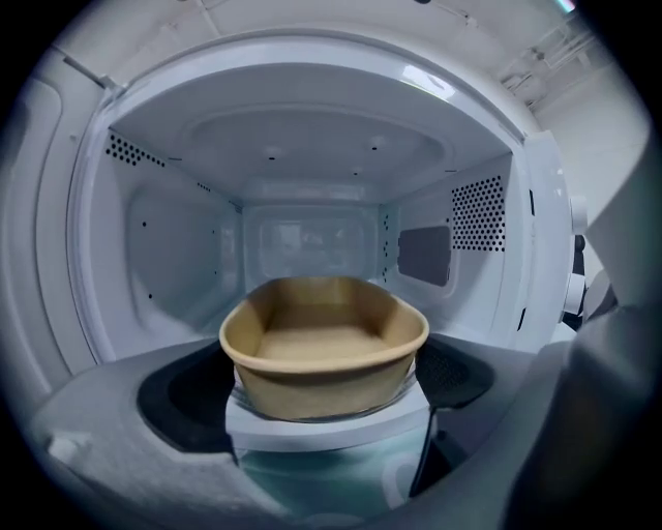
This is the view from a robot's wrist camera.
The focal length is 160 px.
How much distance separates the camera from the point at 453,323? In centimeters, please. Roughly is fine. About 15 cm.
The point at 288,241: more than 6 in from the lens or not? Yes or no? yes
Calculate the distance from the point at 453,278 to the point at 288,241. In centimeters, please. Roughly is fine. 29 cm or so.
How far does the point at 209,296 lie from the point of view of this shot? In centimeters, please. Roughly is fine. 20 cm or so.
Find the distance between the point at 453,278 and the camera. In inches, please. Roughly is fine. Close to 6 in.
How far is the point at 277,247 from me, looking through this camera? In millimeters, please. 320 mm from the camera.
